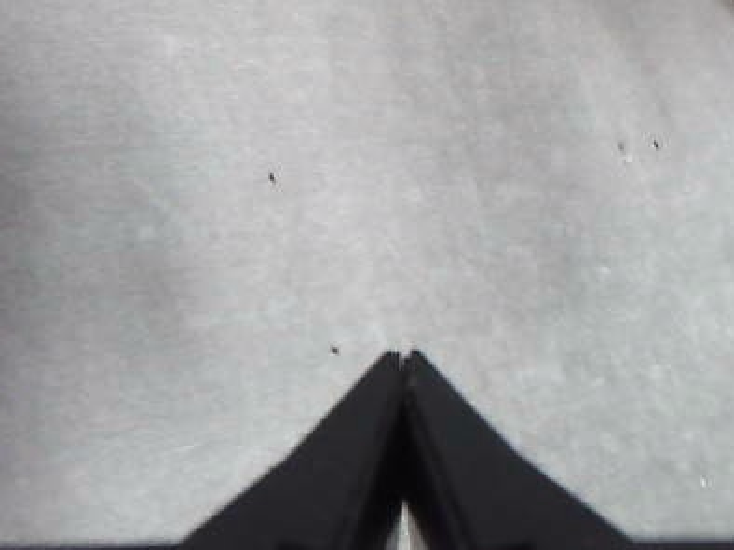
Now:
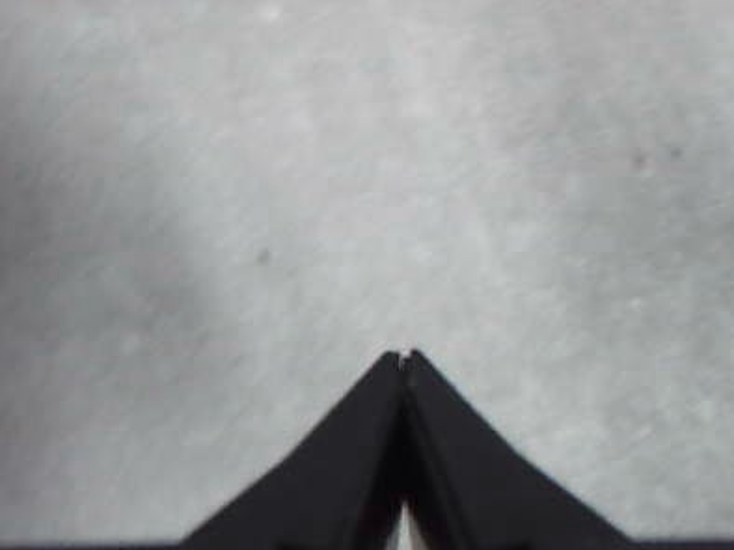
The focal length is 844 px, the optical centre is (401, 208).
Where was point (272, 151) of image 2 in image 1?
[289, 87]
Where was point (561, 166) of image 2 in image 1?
[549, 140]
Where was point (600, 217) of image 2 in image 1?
[580, 190]
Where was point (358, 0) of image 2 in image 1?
out of view
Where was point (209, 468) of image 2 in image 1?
[202, 352]
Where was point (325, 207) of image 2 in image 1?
[330, 143]
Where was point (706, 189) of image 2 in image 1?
[680, 180]
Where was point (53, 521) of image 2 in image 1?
[59, 374]
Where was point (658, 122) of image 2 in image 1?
[643, 114]
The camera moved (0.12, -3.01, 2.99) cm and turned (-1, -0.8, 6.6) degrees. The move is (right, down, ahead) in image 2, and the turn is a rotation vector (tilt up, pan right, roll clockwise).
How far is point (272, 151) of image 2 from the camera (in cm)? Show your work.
Match in image 1: (289, 87)
Lens distortion: small
With the camera's turn undone = (289, 87) rotated by (1, 0.8, -6.6) degrees = (287, 85)
Parallax in y = 85 - 151 = -66 px
Pixels from centre = 85 - 208 = -123 px
Depth = (focal length × move down - pixels from centre × move ahead) / parallax = (844 × (-3.01) - (-123) × 2.99) / (-66) = (-2540.44 - (-367.77)) / (-66) = -2172.67 / (-66) = 32.9 cm
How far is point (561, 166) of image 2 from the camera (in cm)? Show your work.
Match in image 1: (549, 140)
Lens distortion: small
With the camera's turn undone = (549, 140) rotated by (1, 0.8, -6.6) degrees = (552, 108)
Parallax in y = 108 - 166 = -58 px
Pixels from centre = 108 - 208 = -100 px
Depth = (focal length × move down - pixels from centre × move ahead) / parallax = (844 × (-3.01) - (-100) × 2.99) / (-58) = (-2540.44 - (-299)) / (-58) = -2241.44 / (-58) = 38.6 cm
